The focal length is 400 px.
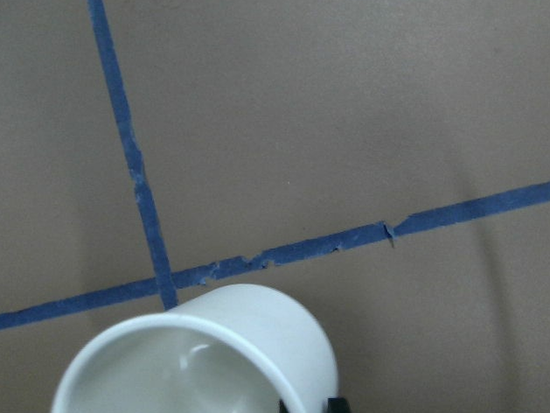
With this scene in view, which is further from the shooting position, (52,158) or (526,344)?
(52,158)

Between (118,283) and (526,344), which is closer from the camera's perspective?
(526,344)

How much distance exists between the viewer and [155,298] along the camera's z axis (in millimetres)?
230

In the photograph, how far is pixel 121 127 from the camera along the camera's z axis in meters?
0.233

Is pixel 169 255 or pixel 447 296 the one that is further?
pixel 169 255

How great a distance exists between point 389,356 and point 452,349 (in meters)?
0.032

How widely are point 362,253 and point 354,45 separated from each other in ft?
0.360

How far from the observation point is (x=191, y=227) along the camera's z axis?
22.7 centimetres

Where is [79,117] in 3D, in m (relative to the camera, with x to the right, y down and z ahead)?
(-0.115, -0.052, 0.237)

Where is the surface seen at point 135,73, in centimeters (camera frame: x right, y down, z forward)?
(-8.0, -7.6, 23.2)

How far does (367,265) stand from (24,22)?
0.812 feet

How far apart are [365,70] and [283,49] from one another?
4.5 centimetres

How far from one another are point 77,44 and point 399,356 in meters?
0.252

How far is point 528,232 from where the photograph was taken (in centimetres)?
20.0

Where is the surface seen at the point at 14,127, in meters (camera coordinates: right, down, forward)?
(-0.157, -0.048, 0.244)

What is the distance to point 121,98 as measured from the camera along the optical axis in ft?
0.765

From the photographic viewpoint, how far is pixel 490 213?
0.203m

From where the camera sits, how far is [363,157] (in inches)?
8.37

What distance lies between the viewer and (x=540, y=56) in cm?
19.9

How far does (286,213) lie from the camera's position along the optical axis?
0.219 metres
